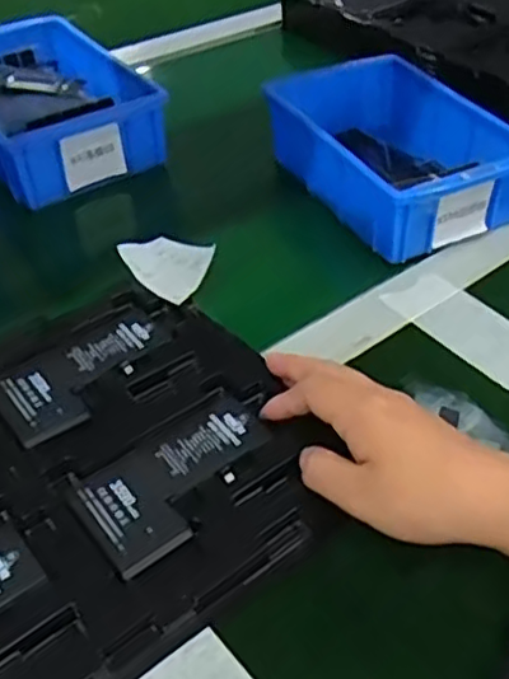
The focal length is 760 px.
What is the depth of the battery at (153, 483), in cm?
38.6
